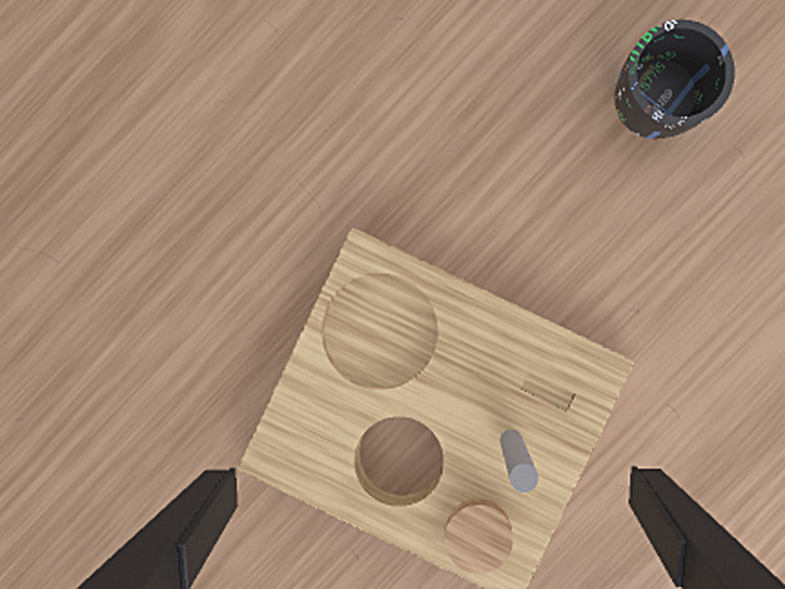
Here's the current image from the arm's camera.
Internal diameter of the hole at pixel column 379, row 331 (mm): 50
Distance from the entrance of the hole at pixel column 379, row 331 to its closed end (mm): 6
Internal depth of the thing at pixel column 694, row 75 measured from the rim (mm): 28
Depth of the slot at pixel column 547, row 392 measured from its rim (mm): 3
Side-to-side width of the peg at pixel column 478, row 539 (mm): 29
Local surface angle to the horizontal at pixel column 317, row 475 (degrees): 0
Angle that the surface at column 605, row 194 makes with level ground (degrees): 0
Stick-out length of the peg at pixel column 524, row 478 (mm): 53
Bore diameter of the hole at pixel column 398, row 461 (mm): 39
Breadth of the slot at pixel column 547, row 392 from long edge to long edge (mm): 8
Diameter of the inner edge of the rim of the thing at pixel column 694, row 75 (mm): 35
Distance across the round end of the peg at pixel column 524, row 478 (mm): 10
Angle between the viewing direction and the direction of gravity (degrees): 6
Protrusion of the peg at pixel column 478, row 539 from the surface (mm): 8
